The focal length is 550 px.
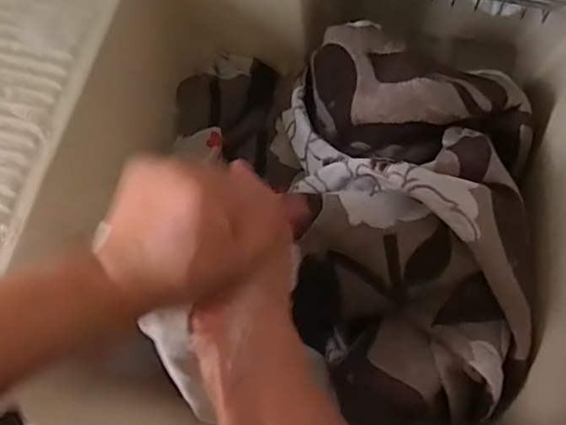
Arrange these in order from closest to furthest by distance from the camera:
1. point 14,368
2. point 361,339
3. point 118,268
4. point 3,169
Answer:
1. point 14,368
2. point 118,268
3. point 3,169
4. point 361,339

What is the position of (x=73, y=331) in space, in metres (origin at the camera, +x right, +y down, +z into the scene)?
(-0.105, 0.059, 0.284)

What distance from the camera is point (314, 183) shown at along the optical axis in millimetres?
532

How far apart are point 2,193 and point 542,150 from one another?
1.585ft

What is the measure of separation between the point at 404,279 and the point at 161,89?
0.342m

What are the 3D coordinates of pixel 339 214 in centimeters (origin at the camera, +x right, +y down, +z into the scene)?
(4.9, 0.1, 48.1)

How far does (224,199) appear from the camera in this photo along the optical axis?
0.314 metres

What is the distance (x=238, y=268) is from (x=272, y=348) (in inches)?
1.99

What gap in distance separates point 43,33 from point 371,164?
0.307 metres

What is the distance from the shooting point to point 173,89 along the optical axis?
62.6 centimetres

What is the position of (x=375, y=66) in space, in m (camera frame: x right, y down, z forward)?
(0.087, -0.137, 0.514)

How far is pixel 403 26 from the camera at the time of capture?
0.635 m

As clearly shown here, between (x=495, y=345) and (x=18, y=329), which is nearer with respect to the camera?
(x=18, y=329)

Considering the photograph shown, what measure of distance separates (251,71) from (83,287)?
1.283 feet

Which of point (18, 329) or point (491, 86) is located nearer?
point (18, 329)

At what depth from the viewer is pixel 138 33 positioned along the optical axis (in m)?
0.590

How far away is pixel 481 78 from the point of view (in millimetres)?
518

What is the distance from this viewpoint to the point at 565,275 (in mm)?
436

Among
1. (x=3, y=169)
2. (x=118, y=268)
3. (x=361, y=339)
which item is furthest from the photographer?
(x=361, y=339)

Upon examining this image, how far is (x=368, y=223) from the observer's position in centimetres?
47.5

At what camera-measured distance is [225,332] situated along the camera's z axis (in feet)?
1.082

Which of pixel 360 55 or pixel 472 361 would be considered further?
pixel 360 55
